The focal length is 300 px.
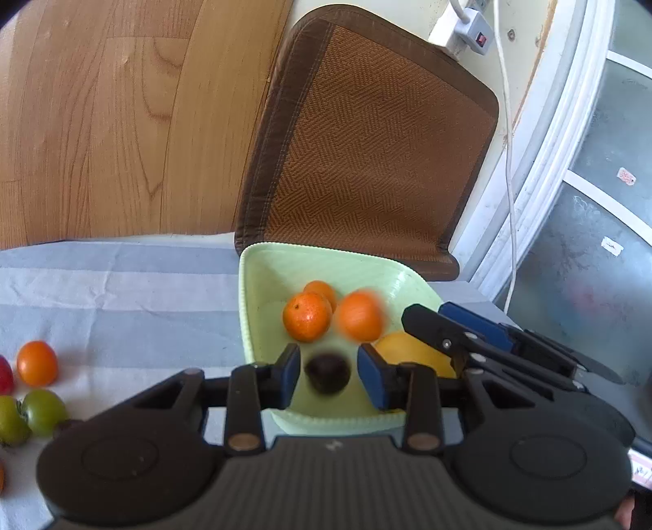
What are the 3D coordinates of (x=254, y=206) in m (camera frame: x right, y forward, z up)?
(-0.089, 0.332, 0.084)

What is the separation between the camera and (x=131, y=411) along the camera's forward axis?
0.201 feet

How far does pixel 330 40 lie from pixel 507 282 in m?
0.489

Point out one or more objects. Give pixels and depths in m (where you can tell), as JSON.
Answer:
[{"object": "blurred orange", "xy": [361, 316], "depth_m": 0.227}, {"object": "brown woven mat", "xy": [367, 163], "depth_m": 0.355}, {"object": "pale green basket", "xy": [261, 281], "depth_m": 0.250}, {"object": "dark plum", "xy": [328, 373]}]

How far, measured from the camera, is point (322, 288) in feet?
0.846

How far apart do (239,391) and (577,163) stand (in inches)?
22.55

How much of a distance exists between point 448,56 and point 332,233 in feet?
0.948

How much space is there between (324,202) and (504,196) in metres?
0.355

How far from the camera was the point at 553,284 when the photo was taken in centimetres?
42.6

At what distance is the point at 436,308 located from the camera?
26.0cm

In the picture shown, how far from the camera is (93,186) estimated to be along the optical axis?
23.3cm

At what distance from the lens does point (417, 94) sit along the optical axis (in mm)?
309

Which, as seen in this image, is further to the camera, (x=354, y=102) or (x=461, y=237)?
(x=461, y=237)

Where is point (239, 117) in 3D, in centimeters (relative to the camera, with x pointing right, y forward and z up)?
(-9.5, 26.8, 16.6)

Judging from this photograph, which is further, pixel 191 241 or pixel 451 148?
pixel 451 148

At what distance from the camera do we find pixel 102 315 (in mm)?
187

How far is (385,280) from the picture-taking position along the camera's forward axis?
29.7cm

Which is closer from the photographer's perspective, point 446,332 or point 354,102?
point 446,332
